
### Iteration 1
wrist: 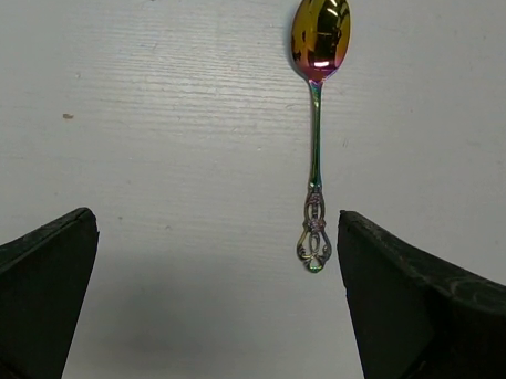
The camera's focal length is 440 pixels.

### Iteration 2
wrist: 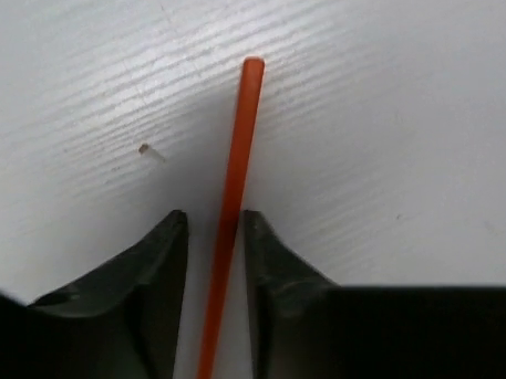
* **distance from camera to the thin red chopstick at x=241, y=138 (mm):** 145
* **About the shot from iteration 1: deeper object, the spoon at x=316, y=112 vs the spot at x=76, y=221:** spoon at x=316, y=112
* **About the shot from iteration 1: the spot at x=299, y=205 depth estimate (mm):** 322
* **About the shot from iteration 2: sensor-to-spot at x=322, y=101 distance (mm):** 147
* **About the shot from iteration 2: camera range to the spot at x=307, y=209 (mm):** 154
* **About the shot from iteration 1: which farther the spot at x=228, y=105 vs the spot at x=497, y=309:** spot at x=228, y=105
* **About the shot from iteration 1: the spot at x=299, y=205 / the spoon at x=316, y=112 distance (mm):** 70
